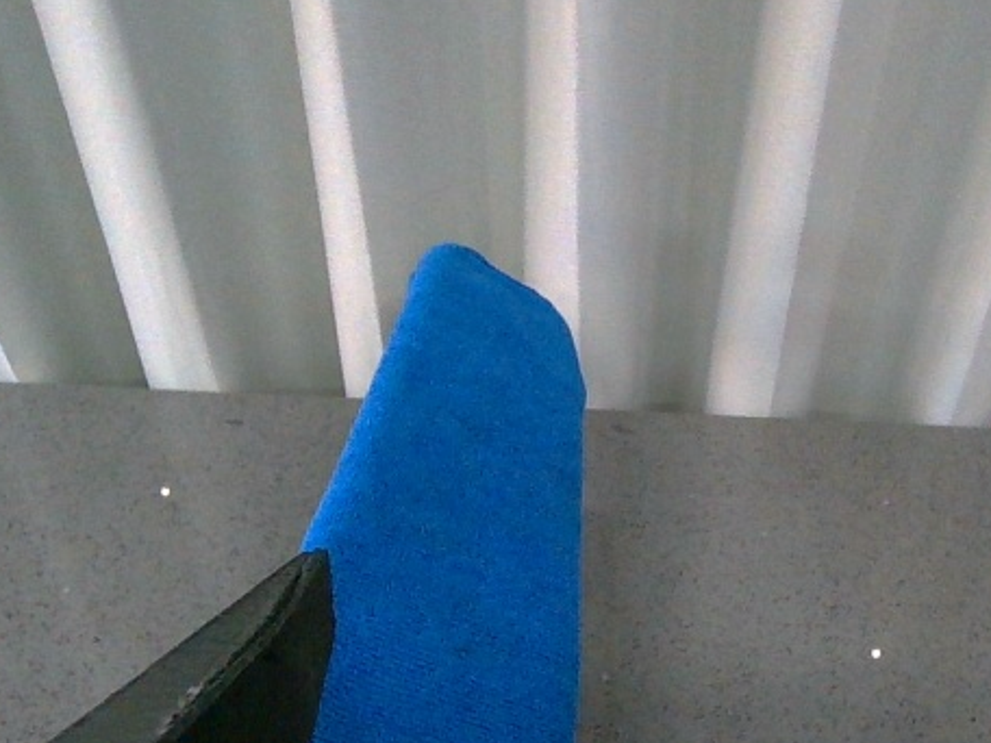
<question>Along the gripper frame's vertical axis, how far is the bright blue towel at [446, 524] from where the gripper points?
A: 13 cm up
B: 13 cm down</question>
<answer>B: 13 cm down</answer>
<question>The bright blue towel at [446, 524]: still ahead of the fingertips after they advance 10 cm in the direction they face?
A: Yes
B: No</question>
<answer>A: Yes</answer>
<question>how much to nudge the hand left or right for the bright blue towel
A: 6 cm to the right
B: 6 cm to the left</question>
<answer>B: 6 cm to the left</answer>
